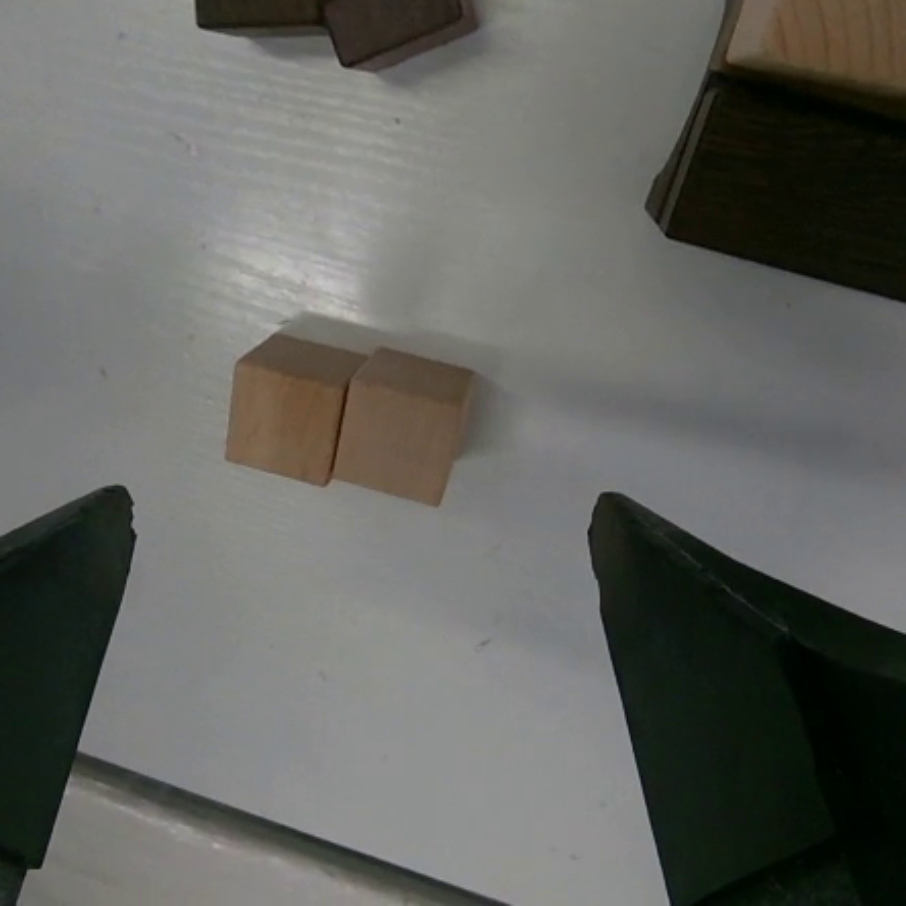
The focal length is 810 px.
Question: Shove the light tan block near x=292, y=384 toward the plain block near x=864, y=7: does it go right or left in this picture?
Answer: Right

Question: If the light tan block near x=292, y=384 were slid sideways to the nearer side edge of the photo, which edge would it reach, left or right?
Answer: Left

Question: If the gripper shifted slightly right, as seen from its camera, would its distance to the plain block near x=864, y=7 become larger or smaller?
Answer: Smaller

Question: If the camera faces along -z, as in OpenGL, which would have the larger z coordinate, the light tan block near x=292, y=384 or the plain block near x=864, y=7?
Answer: The plain block

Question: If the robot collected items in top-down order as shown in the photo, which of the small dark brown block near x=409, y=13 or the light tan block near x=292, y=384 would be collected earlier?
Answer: The small dark brown block

